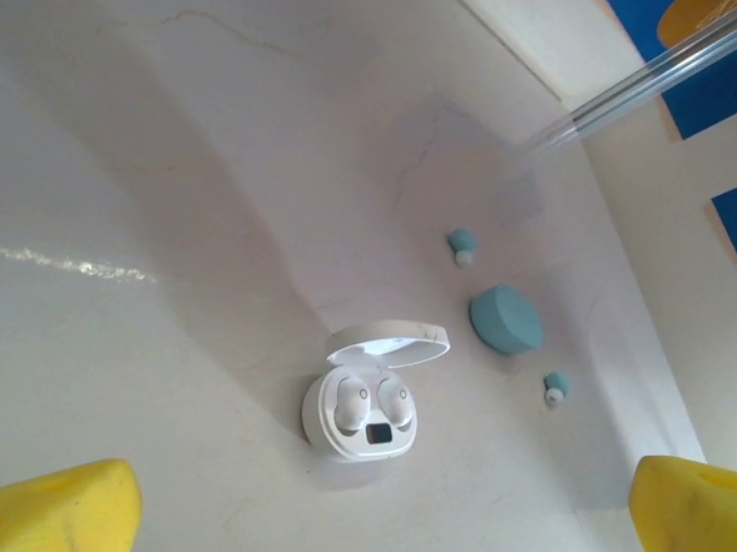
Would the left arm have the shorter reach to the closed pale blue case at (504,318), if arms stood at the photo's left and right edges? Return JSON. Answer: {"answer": "no"}
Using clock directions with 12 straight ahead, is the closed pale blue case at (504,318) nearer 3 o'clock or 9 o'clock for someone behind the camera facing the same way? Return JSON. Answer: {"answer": "3 o'clock"}
